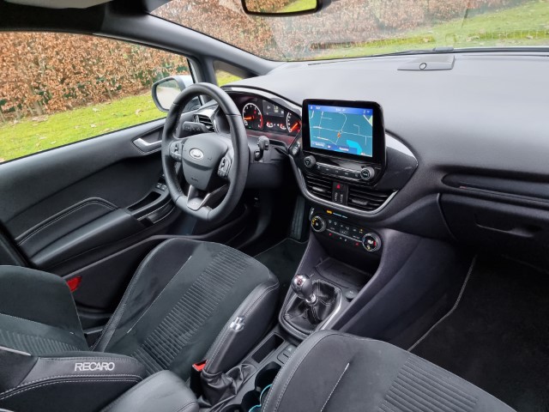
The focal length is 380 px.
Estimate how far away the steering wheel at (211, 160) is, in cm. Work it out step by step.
Endpoints: (205, 83), (205, 221)
Actual span ≈ 38.1 cm
Span in pixels = 221 - 83 = 138 px
Distance from the camera = focal length * actual span / span in pixels = 380 * 38.1 / 138 = 104.9 cm
